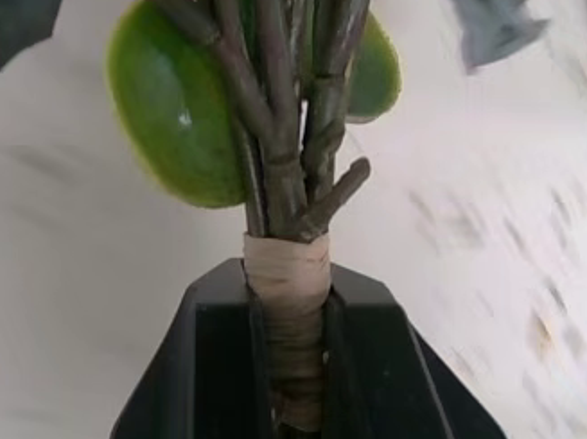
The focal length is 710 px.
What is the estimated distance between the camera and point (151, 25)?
0.08m

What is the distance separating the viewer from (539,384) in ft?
0.63

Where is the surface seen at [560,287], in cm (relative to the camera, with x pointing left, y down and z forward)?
(-7.2, 1.9, 20.0)

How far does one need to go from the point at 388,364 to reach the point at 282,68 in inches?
1.36

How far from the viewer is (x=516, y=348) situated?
192 millimetres

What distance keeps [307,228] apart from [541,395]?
0.13 metres

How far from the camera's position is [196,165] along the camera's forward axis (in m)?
0.09

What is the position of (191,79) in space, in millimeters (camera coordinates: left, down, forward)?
(12, -16, 83)

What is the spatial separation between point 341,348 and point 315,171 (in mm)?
21

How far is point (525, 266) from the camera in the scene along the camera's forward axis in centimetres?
19.8

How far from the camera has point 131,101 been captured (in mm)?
85

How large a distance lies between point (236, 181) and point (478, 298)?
0.396 feet

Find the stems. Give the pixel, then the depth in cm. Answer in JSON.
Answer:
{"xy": [291, 287], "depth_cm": 8.5}

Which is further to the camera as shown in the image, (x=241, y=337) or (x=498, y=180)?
(x=498, y=180)

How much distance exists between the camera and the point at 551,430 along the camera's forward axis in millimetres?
192

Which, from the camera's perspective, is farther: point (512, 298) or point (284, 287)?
point (512, 298)

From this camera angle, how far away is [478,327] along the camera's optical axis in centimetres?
18.9

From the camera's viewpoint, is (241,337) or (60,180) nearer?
(241,337)
